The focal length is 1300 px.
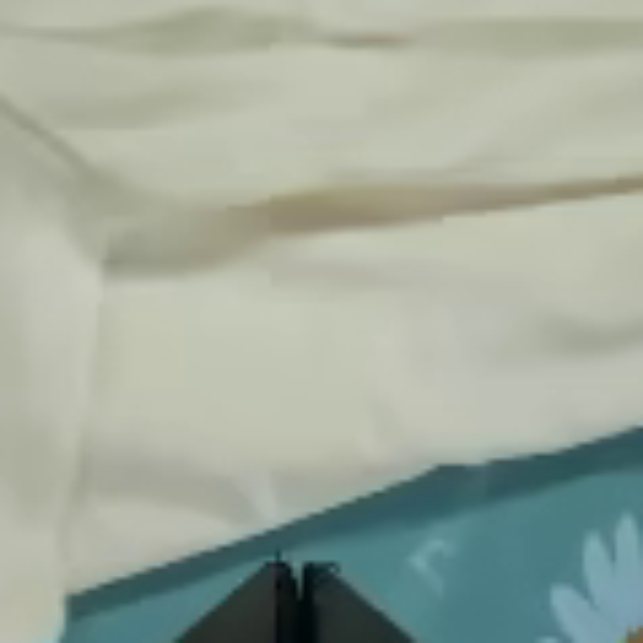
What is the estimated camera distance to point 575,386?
1.383 ft

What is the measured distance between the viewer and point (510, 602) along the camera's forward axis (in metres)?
0.399

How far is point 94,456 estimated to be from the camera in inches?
12.16

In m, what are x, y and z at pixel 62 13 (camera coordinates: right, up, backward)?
(-0.060, 0.072, -0.307)

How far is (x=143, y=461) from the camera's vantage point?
31.8 cm

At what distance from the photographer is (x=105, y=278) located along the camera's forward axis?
1.027 ft

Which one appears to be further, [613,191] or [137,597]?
[613,191]

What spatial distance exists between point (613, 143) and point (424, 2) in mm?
92

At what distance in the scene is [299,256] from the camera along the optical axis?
1.152 ft

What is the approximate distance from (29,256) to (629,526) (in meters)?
0.236

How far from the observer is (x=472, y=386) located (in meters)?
0.392

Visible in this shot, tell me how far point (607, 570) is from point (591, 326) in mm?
82

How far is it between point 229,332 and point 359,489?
0.062m

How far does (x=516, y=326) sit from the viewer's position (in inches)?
15.94

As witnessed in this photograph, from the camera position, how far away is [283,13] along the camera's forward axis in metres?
0.349

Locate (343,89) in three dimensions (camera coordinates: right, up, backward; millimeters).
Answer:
(6, 64, -362)

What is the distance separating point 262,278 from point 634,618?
0.191 m

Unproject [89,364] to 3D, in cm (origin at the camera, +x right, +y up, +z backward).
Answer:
(-5.5, -1.0, -30.9)

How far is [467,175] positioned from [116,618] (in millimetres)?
169
